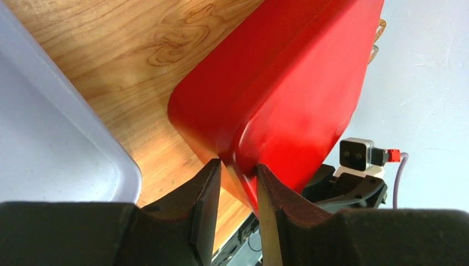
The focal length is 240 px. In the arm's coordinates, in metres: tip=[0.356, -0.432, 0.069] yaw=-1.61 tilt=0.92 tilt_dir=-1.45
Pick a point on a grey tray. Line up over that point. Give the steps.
Grey tray: at (67, 163)
Going straight down, the gripper lands at: (180, 129)
Offset right in the picture: about -0.069 m
Offset up in the picture: about 0.025 m (measured in the arm's xy plane; from this camera angle, the point appears below the landing spot)
Picture right, in the arm's axes = (cos(yaw), sin(yaw)) = (cos(-1.61), sin(-1.61)) = (-0.039, -0.999)
Picture up, in the arm's axes = (-sin(yaw), cos(yaw)) = (0.999, -0.039)
Move = offset right * picture right + offset up * picture up = -0.069 * (-0.039, -0.999) + 0.025 * (0.999, -0.039) = (0.028, 0.068) m
Goal = tip + move = (0.356, -0.432) + (0.028, 0.068) = (0.384, -0.364) m
Length of the move = sqrt(0.028^2 + 0.068^2) = 0.074 m
Lined up to begin with (within 0.02 m)? 0.074 >= 0.02, so no
